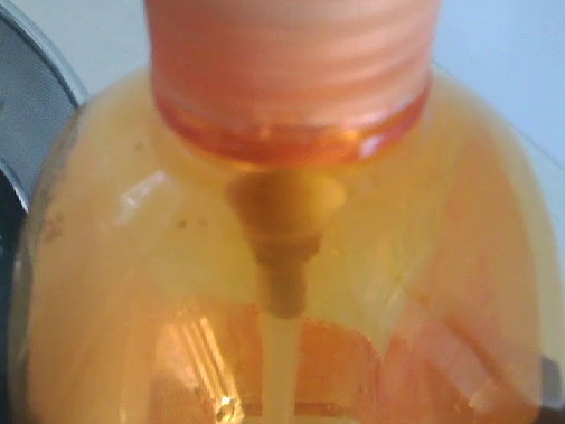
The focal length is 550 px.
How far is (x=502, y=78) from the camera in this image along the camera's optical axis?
412mm

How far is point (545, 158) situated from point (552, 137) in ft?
0.070

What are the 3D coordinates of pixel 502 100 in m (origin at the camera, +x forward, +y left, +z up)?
(0.425, -0.170, 0.086)

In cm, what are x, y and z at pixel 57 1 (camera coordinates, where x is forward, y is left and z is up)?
(31.3, 12.9, 12.0)

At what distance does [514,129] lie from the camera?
1.437 ft

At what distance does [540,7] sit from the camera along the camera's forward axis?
36.6 cm

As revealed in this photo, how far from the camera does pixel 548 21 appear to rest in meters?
0.370

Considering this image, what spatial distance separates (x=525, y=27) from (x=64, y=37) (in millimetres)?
300

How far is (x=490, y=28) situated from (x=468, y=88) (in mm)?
52

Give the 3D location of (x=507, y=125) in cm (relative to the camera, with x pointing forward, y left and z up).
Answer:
(43.7, -17.8, 6.8)

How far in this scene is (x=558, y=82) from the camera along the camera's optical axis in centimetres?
39.6

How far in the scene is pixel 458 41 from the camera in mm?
408

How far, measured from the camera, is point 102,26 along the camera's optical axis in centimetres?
32.0

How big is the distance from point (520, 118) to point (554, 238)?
0.315 ft

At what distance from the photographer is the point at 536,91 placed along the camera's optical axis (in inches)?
16.05

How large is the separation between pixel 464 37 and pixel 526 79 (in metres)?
0.055

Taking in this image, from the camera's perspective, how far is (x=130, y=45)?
324 mm
